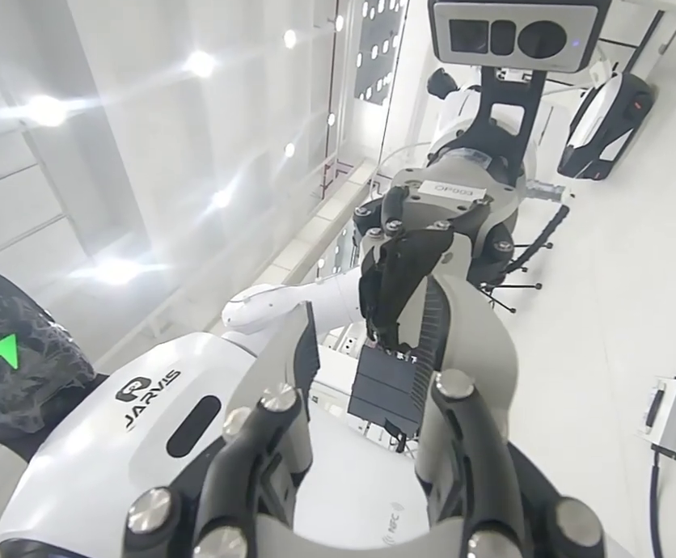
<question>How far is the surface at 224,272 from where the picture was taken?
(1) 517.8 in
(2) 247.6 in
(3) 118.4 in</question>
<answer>(2) 247.6 in</answer>
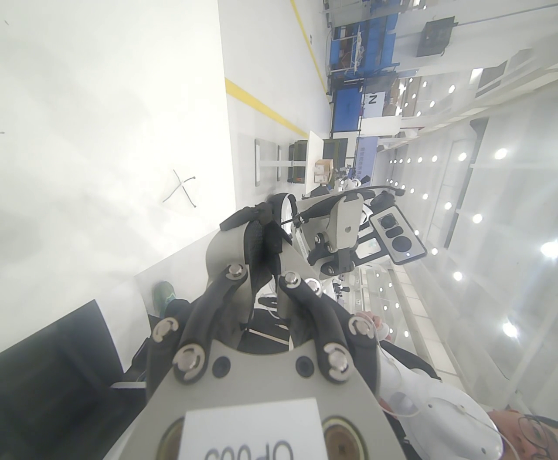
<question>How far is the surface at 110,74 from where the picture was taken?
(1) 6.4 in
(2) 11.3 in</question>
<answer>(2) 11.3 in</answer>
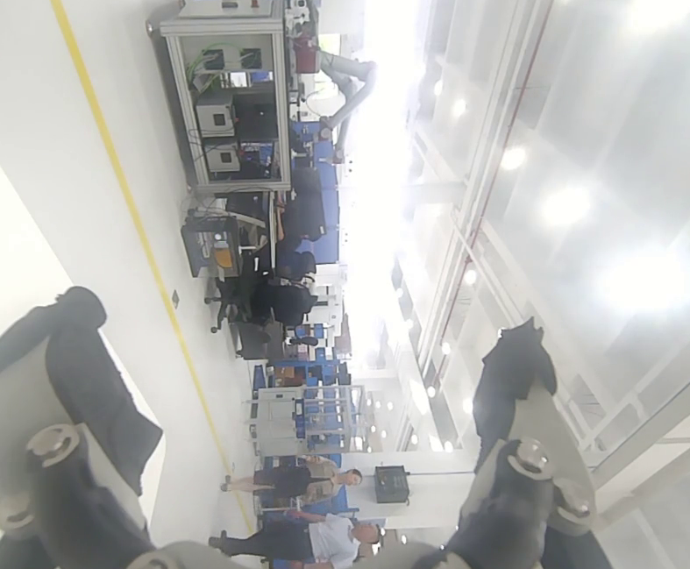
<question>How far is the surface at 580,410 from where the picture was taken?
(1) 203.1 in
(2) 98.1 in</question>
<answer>(1) 203.1 in</answer>
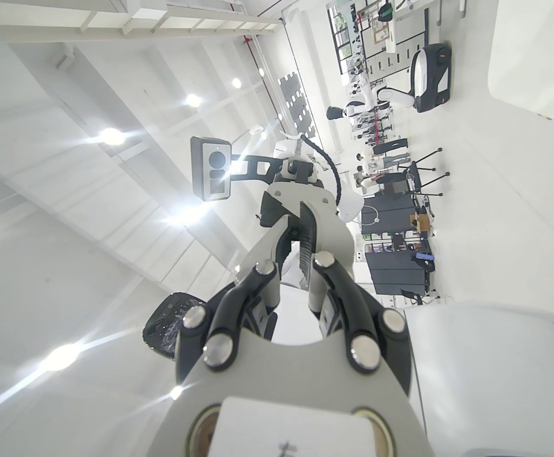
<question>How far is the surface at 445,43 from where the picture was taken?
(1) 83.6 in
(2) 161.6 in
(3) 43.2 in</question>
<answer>(1) 83.6 in</answer>
